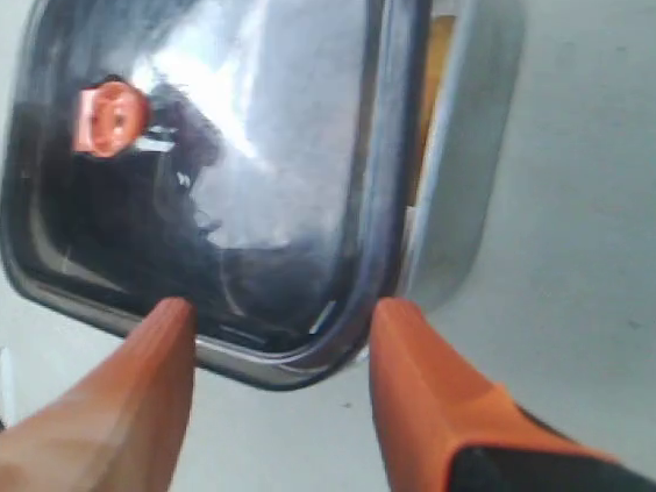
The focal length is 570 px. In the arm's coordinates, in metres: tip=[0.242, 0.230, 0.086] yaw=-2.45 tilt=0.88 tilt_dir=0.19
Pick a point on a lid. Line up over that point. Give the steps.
Lid: at (214, 114)
Where the gripper would land: (516, 291)
Offset right in the picture: about -0.059 m
Offset up in the picture: about 0.057 m
Picture right, in the arm's axes = (cos(yaw), sin(yaw)) = (cos(-2.45), sin(-2.45)) = (-0.770, -0.638)
Picture up, in the arm's axes = (-sin(yaw), cos(yaw)) = (0.638, -0.770)
Move = offset right * picture right + offset up * picture up = -0.059 * (-0.770, -0.638) + 0.057 * (0.638, -0.770) = (0.082, -0.006) m
Goal = tip + move = (0.242, 0.230) + (0.082, -0.006) = (0.324, 0.224) m
Length of the move = sqrt(0.082^2 + (-0.006)^2) = 0.082 m
Lined up to begin with (within 0.02 m)? 0.082 >= 0.02, so no
